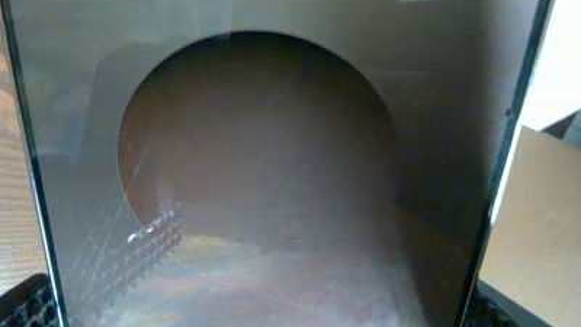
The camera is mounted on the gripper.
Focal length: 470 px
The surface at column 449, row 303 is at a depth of 0.092 m.
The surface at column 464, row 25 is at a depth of 0.072 m.
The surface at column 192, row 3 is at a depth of 0.070 m.
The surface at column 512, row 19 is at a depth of 0.072 m.
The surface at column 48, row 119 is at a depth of 0.076 m.
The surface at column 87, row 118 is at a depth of 0.076 m.
